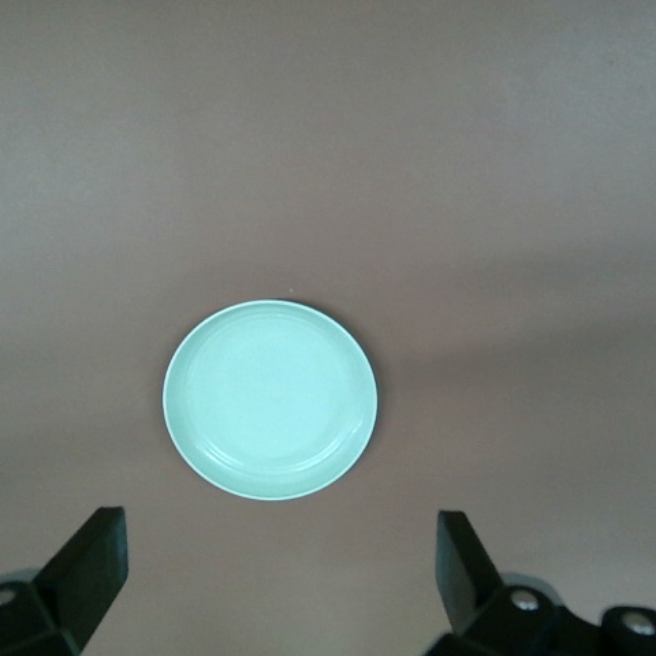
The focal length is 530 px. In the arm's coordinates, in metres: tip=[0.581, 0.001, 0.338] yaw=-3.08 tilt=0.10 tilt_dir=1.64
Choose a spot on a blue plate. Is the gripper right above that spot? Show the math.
Blue plate: pixel (268, 386)
Going straight down, the gripper lands at: (306, 319)
Error right in the picture ≈ -0.037 m
Error up in the picture ≈ -0.066 m
Picture right, in the arm's axes = (cos(yaw), sin(yaw)) = (cos(-3.08), sin(-3.08)) = (-0.998, -0.062)
Picture up, in the arm's axes = (-sin(yaw), cos(yaw)) = (0.062, -0.998)
Move = error right · picture right + error up · picture up = -0.037 · (-0.998, -0.062) + (-0.066) · (0.062, -0.998) = (0.033, 0.068) m
New position = tip + move = (0.581, 0.001) + (0.033, 0.068) = (0.614, 0.069) m
Length of the move = √(0.033² + 0.068²) = 0.076 m
Lined up (within 0.02 m)? 0.076 ≥ 0.02, so no
